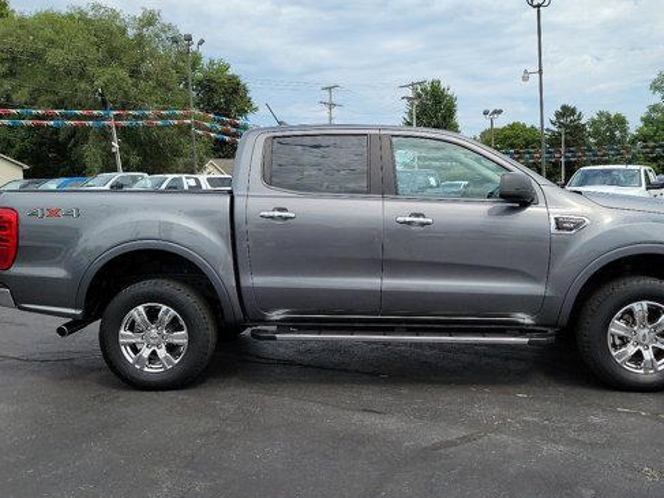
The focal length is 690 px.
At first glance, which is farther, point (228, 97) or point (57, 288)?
point (228, 97)

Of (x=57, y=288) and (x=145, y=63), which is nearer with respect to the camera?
(x=57, y=288)

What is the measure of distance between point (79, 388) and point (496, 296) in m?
3.08

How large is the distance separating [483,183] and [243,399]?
2.24 meters

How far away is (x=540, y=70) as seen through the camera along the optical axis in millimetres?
27716

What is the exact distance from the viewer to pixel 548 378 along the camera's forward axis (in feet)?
16.8

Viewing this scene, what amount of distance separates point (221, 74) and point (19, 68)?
31888 millimetres

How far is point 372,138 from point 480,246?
1.11 meters

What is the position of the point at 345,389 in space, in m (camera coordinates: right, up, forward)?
(0.10, -1.01, 4.96)

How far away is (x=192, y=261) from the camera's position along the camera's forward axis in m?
4.84

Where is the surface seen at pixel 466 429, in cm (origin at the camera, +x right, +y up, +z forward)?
(80, -107, 408)

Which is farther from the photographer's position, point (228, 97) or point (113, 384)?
point (228, 97)

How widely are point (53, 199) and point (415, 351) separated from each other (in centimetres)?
315

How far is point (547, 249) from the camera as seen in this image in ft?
15.2

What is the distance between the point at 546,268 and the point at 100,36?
5000 centimetres

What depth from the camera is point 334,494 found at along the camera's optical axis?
3.26 metres

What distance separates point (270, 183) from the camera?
4953 millimetres

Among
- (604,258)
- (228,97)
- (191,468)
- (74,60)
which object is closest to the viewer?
(191,468)

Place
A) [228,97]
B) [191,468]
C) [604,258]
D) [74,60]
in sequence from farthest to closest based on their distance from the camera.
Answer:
[228,97]
[74,60]
[604,258]
[191,468]

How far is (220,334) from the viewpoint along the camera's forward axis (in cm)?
611

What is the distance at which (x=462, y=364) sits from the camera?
5.54 m

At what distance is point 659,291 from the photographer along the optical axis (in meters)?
4.62

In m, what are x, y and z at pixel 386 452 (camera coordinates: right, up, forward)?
(0.30, -1.10, 3.75)
